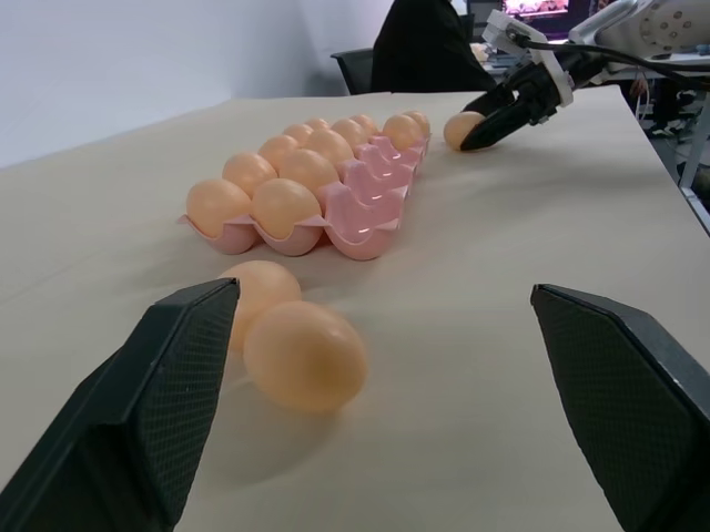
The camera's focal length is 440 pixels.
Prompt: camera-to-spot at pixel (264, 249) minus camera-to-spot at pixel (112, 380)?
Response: roughly 0.221 m

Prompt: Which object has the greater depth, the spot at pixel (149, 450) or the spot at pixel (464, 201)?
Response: the spot at pixel (464, 201)

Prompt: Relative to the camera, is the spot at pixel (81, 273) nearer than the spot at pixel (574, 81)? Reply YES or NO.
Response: YES

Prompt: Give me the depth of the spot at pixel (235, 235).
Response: roughly 0.267 m

